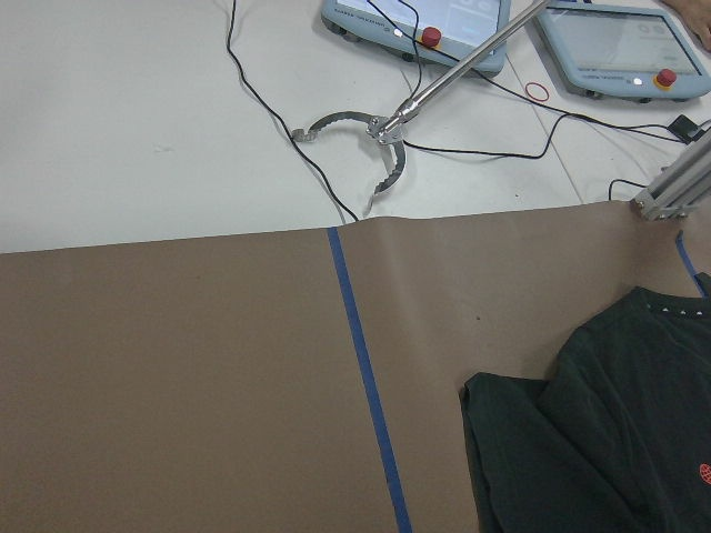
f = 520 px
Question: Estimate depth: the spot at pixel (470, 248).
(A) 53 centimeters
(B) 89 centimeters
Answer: (A)

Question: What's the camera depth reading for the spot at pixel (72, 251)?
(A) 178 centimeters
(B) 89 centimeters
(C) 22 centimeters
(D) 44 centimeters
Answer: (D)

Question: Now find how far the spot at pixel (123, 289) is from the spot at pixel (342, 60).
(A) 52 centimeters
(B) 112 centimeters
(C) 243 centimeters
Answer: (A)

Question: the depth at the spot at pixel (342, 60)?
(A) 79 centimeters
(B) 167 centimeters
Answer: (A)

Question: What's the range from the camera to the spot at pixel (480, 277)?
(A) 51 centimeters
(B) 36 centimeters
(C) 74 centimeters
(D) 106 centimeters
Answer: (A)

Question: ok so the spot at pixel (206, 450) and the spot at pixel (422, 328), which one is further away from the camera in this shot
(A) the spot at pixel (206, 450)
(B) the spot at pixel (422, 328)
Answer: (B)

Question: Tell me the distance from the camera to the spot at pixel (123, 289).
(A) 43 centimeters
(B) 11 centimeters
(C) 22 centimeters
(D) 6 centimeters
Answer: (A)

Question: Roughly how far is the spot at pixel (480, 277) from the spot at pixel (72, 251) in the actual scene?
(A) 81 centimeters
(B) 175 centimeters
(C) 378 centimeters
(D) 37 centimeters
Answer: (D)

